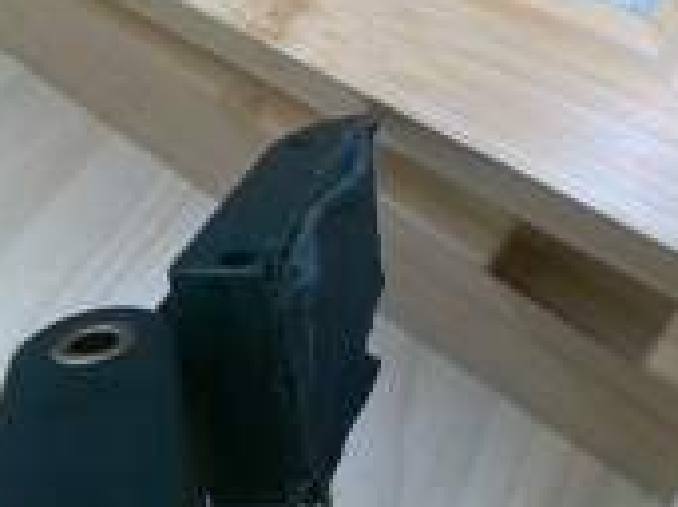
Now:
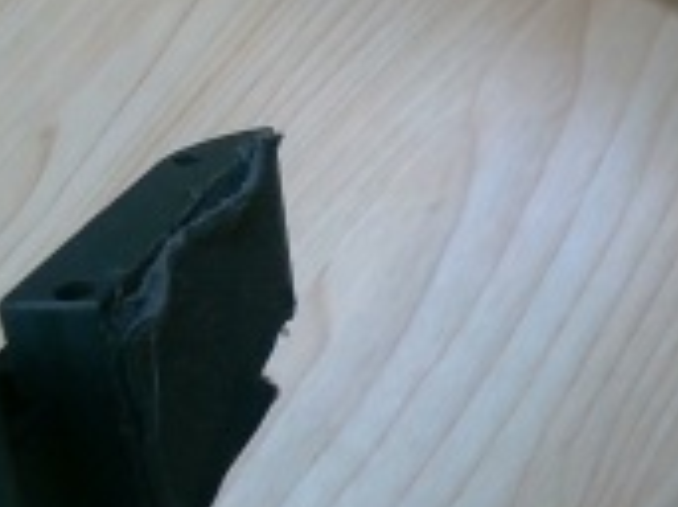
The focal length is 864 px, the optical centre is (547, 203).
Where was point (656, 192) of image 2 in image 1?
out of view
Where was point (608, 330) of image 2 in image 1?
out of view
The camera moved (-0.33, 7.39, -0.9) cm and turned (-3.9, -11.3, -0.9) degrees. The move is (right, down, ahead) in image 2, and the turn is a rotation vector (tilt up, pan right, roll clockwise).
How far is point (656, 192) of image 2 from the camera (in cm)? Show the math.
Match in image 1: out of view, so can't triangulate
Depth ≈ 18.1 cm
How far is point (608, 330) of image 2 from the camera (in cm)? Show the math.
Match in image 1: out of view, so can't triangulate
Depth ≈ 17.1 cm
